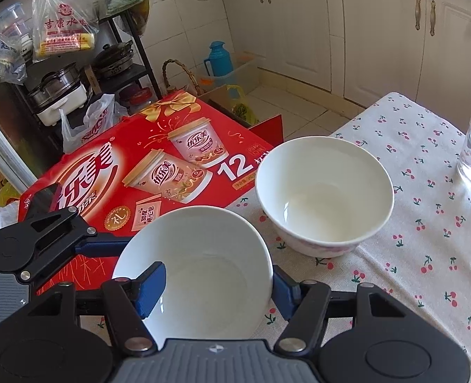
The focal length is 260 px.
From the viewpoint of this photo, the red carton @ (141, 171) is 0.37 meters away.
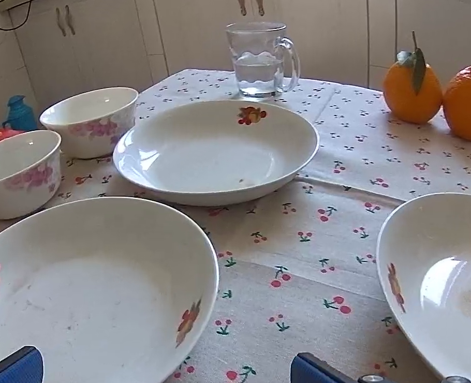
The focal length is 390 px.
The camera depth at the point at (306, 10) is 1.11 meters.
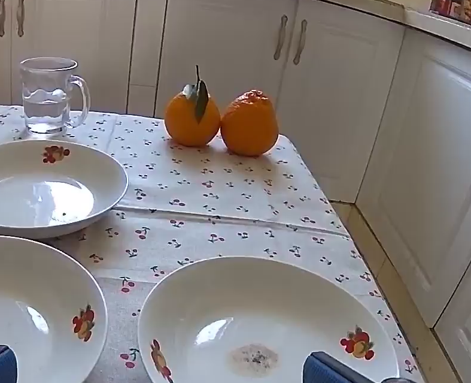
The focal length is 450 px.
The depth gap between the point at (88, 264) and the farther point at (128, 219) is 0.07 meters.
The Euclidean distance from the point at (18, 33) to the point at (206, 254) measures 1.11 meters.
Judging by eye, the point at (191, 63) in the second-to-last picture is 1.38 meters from the camera.
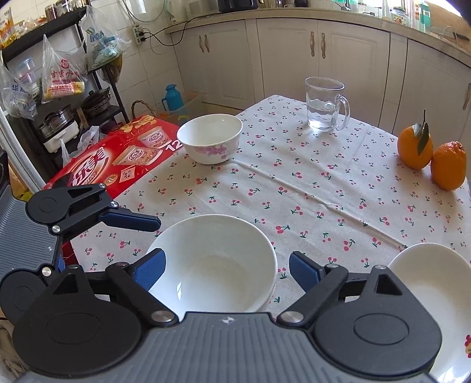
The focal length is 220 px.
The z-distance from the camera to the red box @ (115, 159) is 0.50 meters.
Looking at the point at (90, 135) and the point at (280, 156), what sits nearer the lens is the point at (280, 156).
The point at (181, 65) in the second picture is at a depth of 1.40 meters.
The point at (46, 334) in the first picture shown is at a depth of 0.05 meters.
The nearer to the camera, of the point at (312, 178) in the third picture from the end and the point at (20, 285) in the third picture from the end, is the point at (20, 285) in the third picture from the end.
